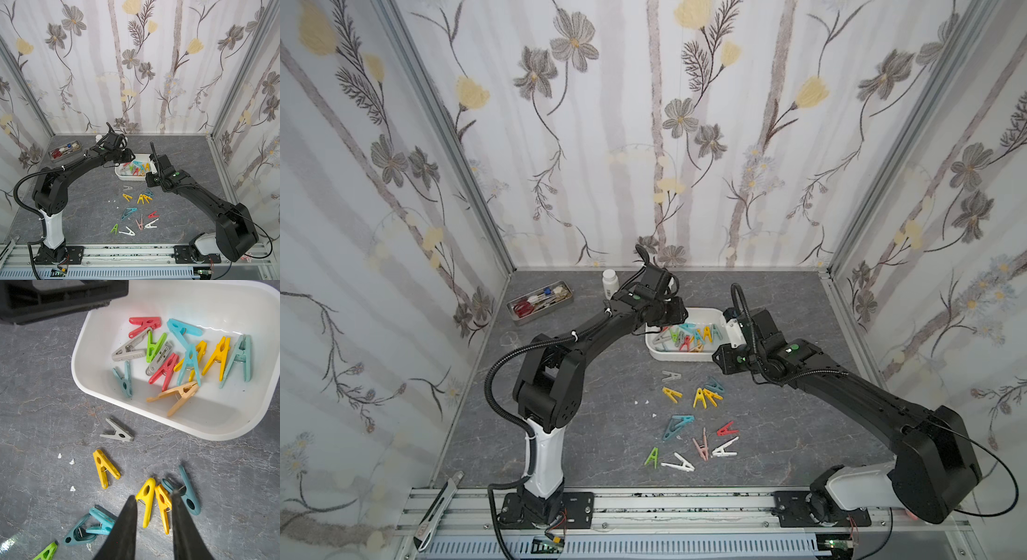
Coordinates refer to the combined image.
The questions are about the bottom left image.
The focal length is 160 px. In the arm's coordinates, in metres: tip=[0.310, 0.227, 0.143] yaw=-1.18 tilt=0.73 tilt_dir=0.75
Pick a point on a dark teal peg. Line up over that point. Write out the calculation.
Dark teal peg: at (189, 493)
Spot straight below the gripper: (180, 476)
Offset right in the image ≈ 0.012 m
Offset up in the image ≈ -0.017 m
Image right, in the arm's axes = (cos(yaw), sin(yaw)) = (cos(-1.18), sin(-1.18)) = (0.381, -0.925)
Image up, in the arm's axes = (-sin(yaw), cos(yaw)) = (0.925, 0.381)
Move = offset right × image right + offset up × image up = 0.012 × (0.381, -0.925) + (-0.017) × (0.925, 0.381) = (-0.011, -0.018) m
Target = tip + move = (0.310, 0.227) + (-0.011, -0.018) = (0.299, 0.209) m
Distance to move = √((-0.011)² + (-0.018)²) = 0.021 m
Already lined up (within 0.02 m)? 0.021 ≥ 0.02, so no
